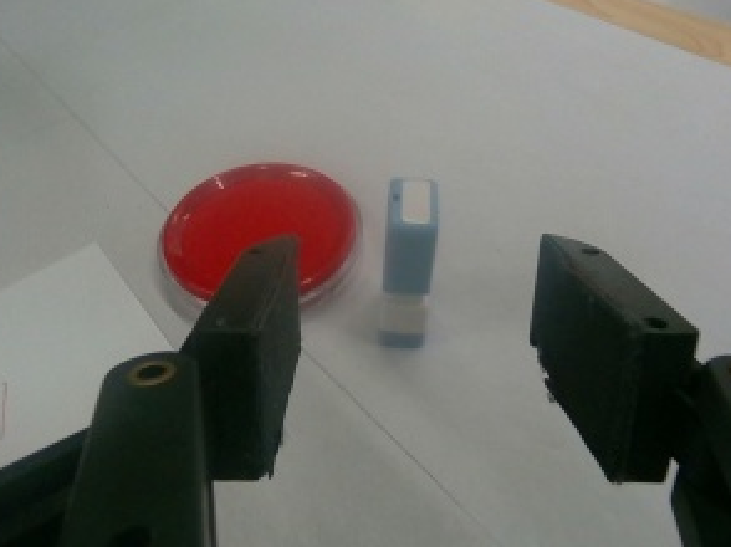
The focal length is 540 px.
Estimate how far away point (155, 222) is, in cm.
23.7
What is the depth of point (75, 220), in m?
0.239
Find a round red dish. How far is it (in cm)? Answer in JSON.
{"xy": [259, 202], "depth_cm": 22.4}
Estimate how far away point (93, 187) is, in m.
0.253
